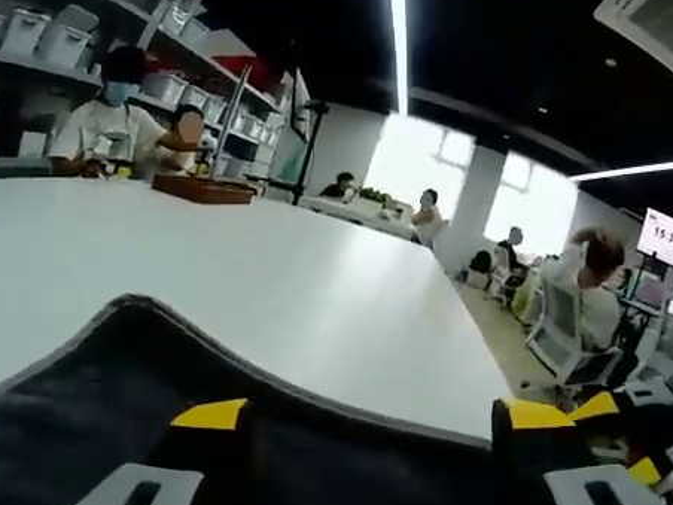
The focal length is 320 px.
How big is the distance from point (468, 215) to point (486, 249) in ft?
2.284

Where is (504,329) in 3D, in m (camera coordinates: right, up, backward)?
(1.981, -0.920, -3.293)

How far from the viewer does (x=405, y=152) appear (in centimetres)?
512.7

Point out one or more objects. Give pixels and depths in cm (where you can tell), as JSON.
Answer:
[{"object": "brown tray", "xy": [203, 188], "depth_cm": 90.6}, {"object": "towel", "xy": [109, 398]}]

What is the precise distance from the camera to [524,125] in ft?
13.242

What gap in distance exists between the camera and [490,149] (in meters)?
4.942

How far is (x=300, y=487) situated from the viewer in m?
0.122

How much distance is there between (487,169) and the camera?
501.2 centimetres

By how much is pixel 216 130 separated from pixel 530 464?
12.007ft

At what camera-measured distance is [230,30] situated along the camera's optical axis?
307.3 centimetres

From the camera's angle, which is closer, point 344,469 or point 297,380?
point 344,469

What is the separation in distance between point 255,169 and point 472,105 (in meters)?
3.382

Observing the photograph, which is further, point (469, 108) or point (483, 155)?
point (483, 155)

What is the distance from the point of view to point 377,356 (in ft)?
0.960

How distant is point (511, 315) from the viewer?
13.276 ft

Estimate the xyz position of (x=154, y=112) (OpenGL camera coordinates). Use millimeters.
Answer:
(-1663, 1251, -2282)

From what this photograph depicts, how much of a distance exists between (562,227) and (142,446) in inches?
252.57

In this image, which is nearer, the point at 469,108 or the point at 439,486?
the point at 439,486
